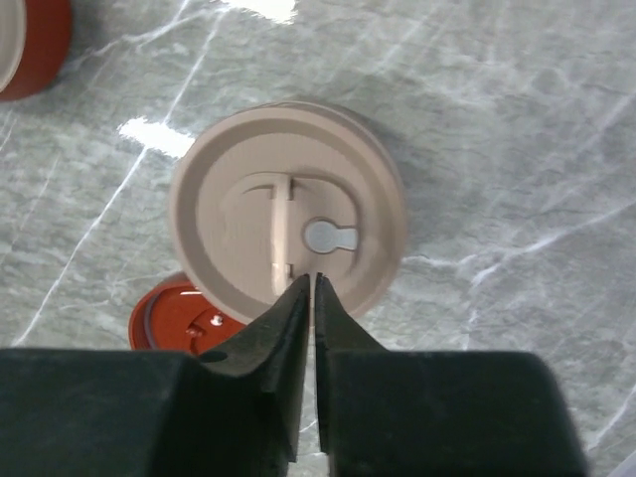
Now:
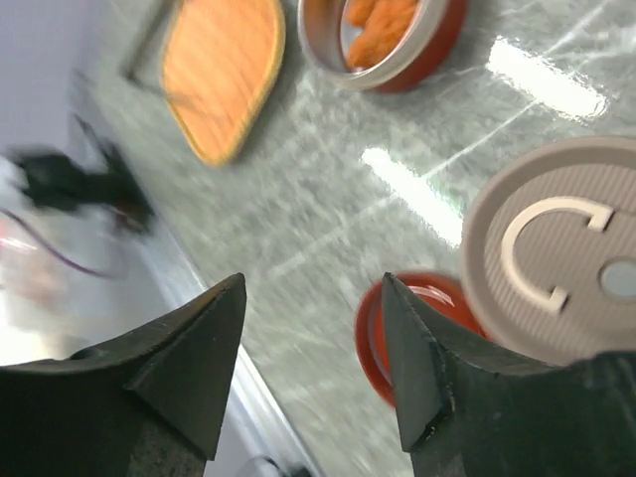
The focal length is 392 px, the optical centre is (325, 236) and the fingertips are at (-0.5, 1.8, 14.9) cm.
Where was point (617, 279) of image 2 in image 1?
[318, 236]
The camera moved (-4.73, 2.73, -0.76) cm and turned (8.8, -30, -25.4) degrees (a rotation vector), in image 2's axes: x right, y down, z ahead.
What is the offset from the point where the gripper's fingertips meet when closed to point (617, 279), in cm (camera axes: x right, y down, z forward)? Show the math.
Match in image 1: (318, 236)
Lens distortion: small
With the camera's turn undone = (318, 236) rotated by (-8.8, 30, 25.4) degrees = (522, 347)
Shift in x = 522 - 617 = -95 px
Pixels from centre = 522 - 325 = 197 px
Depth = (focal length * move right - pixels from centre * move ahead) / shift = (392 * (-4.73) - 197 * (-0.76)) / (-95) = (-1854.16 - (-149.72)) / (-95) = -1704.44 / (-95) = 17.9 cm
Right of the camera ~ 13.5 cm
Down from the camera ~ 2.0 cm
Offset = (right, down, depth) - fingertips = (13.5, 2.0, 17.9) - (-0.5, 1.8, 14.9) = (14.0, 0.2, 3.0) cm
Between the fingers? no
